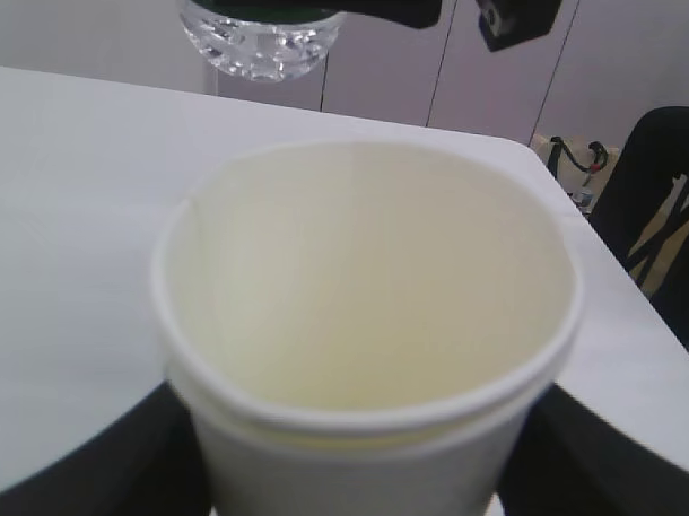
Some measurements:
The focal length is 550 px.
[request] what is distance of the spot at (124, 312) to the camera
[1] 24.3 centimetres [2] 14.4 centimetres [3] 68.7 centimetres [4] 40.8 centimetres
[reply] 1
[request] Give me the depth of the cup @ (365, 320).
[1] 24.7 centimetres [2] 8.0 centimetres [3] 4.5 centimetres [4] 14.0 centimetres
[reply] 4
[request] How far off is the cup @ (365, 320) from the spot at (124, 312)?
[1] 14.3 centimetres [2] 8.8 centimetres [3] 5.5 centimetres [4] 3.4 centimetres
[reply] 1
